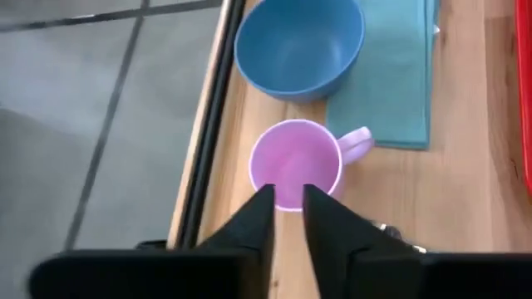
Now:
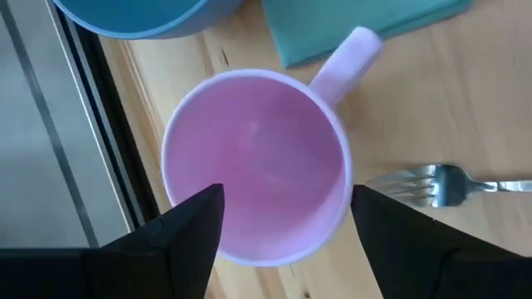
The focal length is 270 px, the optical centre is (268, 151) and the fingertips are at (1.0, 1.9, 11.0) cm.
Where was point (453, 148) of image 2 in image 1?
[399, 219]
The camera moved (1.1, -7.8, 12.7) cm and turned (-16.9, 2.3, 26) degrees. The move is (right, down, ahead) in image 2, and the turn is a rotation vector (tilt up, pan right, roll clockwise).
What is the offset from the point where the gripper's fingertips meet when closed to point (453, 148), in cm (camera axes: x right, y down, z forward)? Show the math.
Same point in image 1: (399, 219)
Lens distortion: small
Without the rotation = (399, 219) rotated by (16.9, -2.3, -26) degrees = (385, 80)
Disparity in x = 385 − 453 = -68 px
Pixels from centre = 385 − 268 = 117 px
Depth = (focal length × move right − pixels from centre × move ahead) ÷ disparity = (270 × 1.1 − 117 × 12.7) ÷ (-68) = (297 − 1485.9) ÷ (-68) = -1188.9 ÷ (-68) = 17.5 cm
Right of the camera ≈ 12.2 cm
Down from the camera ≈ -0.2 cm
Offset = (right, down, depth) − fingertips = (12.2, -0.2, 17.5) − (1.0, 1.9, 11.0) = (11.2, -2.1, 6.5) cm
Between the fingers? no
